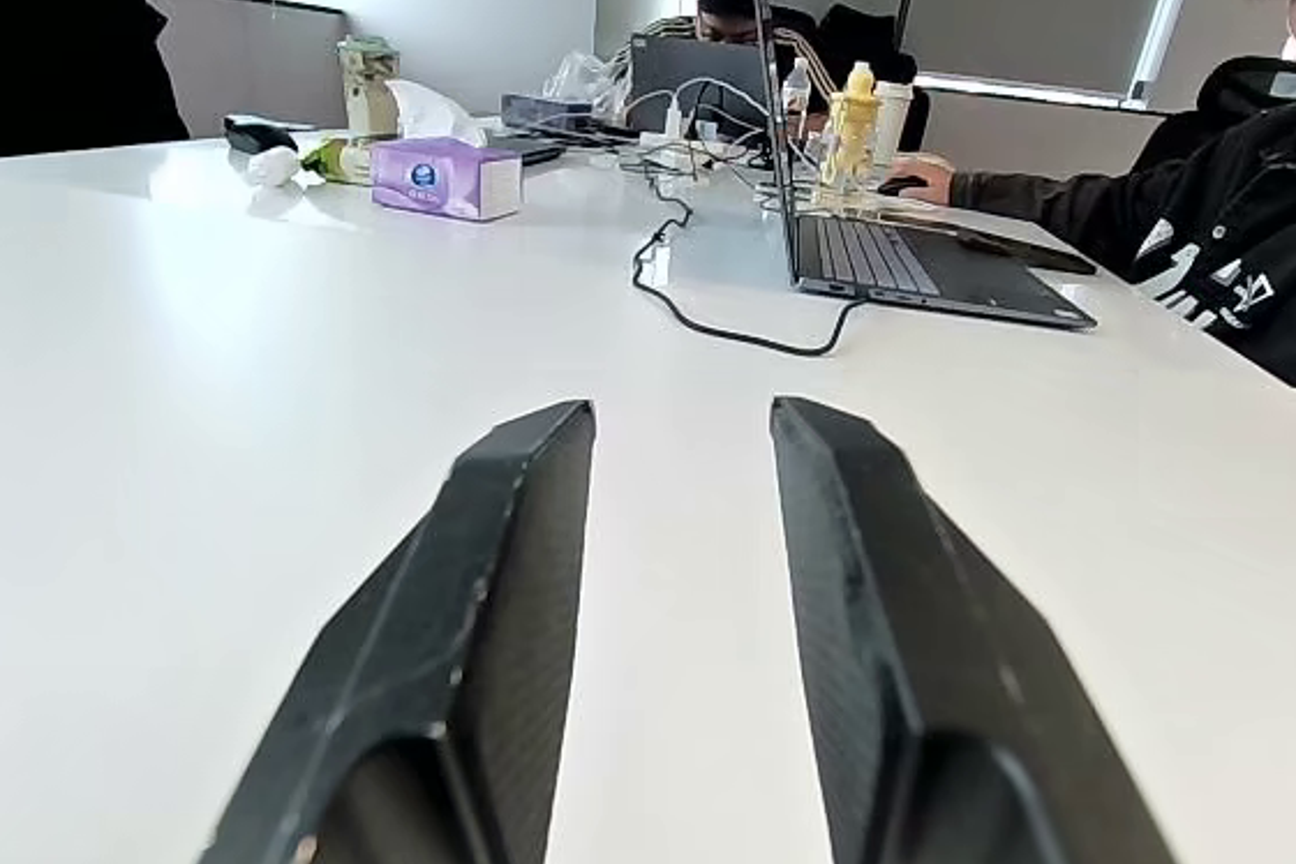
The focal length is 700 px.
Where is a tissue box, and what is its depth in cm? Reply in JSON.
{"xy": [447, 183], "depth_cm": 72.8}
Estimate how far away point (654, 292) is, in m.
0.571
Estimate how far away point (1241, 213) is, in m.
0.784
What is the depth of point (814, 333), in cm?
53.7
